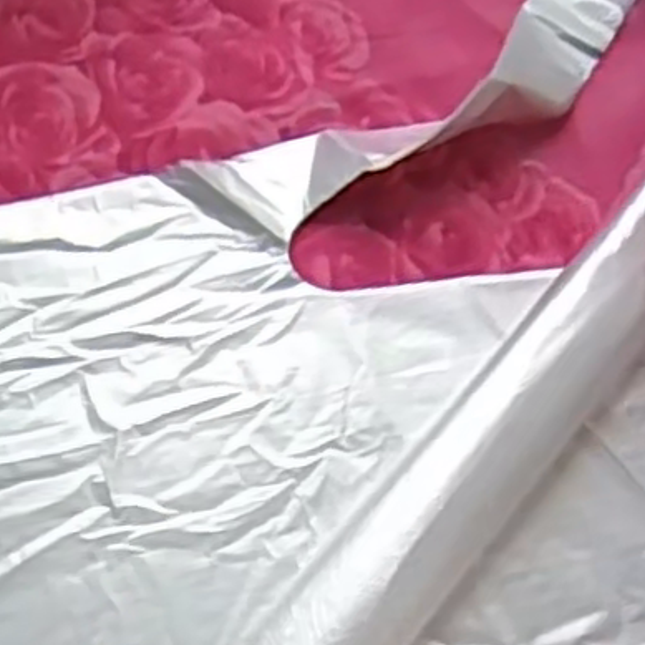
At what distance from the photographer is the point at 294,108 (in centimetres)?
52.1

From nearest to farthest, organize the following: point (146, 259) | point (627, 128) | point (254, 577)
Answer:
point (254, 577) < point (146, 259) < point (627, 128)

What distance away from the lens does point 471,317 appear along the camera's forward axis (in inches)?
18.71

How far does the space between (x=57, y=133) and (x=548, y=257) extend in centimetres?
23.8

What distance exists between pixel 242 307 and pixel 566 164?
0.559 feet

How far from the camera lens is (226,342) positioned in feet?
1.509

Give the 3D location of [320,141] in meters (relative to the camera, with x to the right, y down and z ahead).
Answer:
(-0.002, -0.086, 0.510)

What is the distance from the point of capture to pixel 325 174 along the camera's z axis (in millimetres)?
499

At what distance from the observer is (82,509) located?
0.417 metres

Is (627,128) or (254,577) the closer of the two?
(254,577)

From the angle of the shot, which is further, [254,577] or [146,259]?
[146,259]

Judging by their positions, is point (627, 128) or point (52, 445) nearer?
point (52, 445)

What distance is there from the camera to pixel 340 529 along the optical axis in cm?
42.3

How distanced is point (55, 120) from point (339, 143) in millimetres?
138

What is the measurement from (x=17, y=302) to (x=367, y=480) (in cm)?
17.3

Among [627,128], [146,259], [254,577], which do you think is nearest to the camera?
[254,577]

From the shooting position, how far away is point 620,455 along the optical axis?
0.452 metres

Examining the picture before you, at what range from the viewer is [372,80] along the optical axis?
0.531 metres

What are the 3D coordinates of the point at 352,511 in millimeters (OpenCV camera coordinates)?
(12, 77, 427)

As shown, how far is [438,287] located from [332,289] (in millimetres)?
47

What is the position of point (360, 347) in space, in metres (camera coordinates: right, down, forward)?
(0.016, 0.011, 0.466)

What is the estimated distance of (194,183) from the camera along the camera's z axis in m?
0.490

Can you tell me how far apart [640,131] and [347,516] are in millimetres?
243
